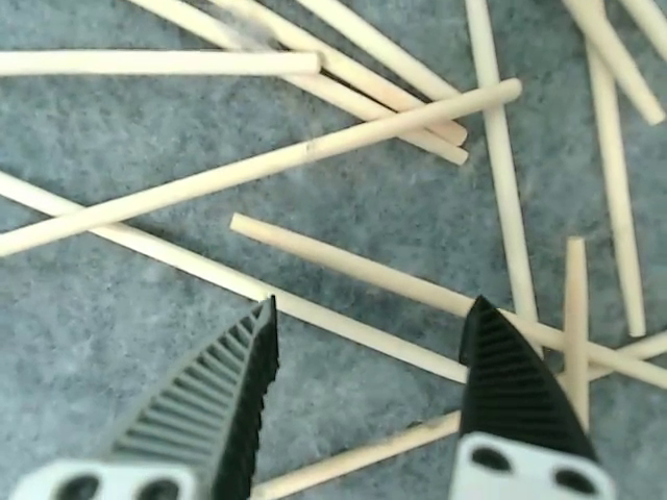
### What's the 3D distance the spot at column 560, row 131 to the spot at column 403, row 164? A rough figure will do. Say it as you would aloud.
five centimetres

### Quick one: depth of the spot at column 84, row 466? A rough figure will do. Say it as you would aloud.
seven centimetres

### What's the z-distance of the wooden chopsticks seen at column 314, row 146 from the camera? A rough figure will do. Say it as you would aloud.
fourteen centimetres

### Quick check: how far is the wooden chopsticks seen at column 314, row 146 from the spot at column 579, row 234? A rough figure will do. Say it as you would aloud.
nine centimetres

### Quick check: how far is the spot at column 84, row 466 from the spot at column 510, row 234? A rough figure will do. Say it as you would aloud.
thirteen centimetres

### Is the camera more than 10 centimetres away from the spot at column 510, row 234? Return a boolean.
true

### Roughly how far is the spot at column 598, row 67 from the spot at column 318, row 182 in the actual scene? A rough figure will do. Say it as you would aloud.
nine centimetres

### How far from the camera would you say the spot at column 403, row 164 is? A rough figure will do. Say it as you would aloud.
fifteen centimetres

